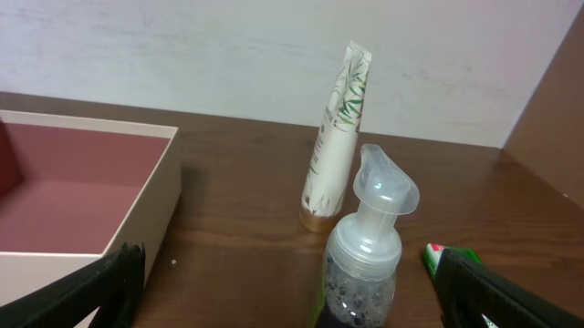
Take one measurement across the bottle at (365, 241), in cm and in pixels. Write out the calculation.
True size ≈ 4.2 cm
Edge pixels: (331, 233), (401, 251)
Apparent size = √((401 − 331)² + (251 − 233)²) = 72 px
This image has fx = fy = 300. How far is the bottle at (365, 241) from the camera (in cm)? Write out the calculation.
Distance from the camera = focal length × true size ÷ apparent size = 300 × 4.2 ÷ 72 = 17.5 cm
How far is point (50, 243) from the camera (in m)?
0.287
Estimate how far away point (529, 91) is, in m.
0.608
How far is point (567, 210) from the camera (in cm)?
47.8
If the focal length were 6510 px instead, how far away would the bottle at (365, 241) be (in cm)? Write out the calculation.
Distance from the camera = focal length × true size ÷ apparent size = 6510 × 4.2 ÷ 72 = 379.8 cm
